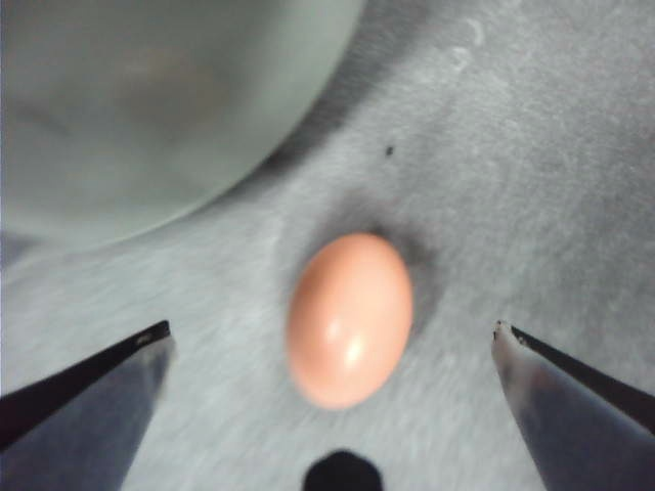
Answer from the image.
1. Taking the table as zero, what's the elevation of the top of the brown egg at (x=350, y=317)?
Around 34 mm
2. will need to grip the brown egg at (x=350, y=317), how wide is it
Around 42 mm
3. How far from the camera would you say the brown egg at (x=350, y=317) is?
Around 152 mm
